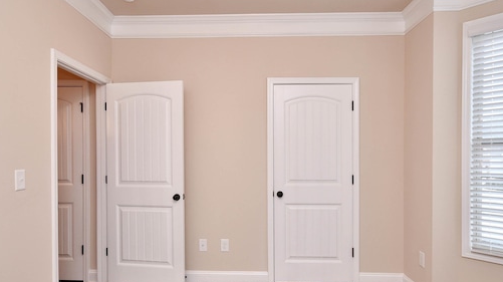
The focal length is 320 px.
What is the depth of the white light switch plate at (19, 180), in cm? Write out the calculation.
Edge pixels: (19, 169), (20, 190)
Actual size ≈ 13.8 cm
Size in pixels = √((20 − 19)² + (190 − 169)²) = 21 px
Depth = focal length × actual size / size in pixels = 320 × 13.8 / 21 = 210.3 cm
